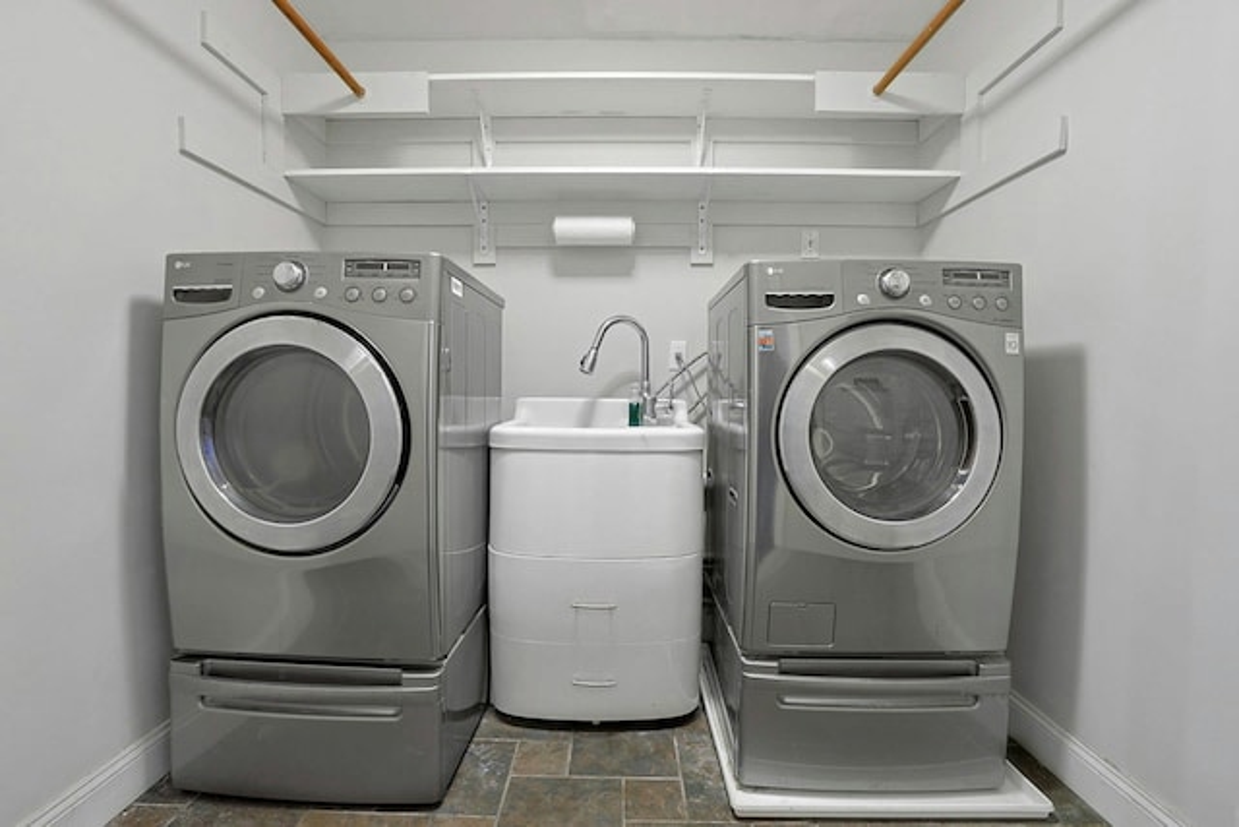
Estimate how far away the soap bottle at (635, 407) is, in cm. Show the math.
Endpoints: (636, 387), (635, 427)
Actual size ≈ 14.0 cm
Apparent size = √((636 - 635)² + (427 - 387)²) = 40 px
Focal length ≈ 550 px
Distance = focal length · actual size / apparent size = 550 · 14.0 / 40 = 192.5 cm
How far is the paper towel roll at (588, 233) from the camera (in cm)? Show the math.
Endpoints: (552, 231), (635, 231)
Actual size ≈ 29.9 cm
Apparent size = 635 - 552 = 83 px
Distance = focal length · actual size / apparent size = 550 · 29.9 / 83 = 198.1 cm
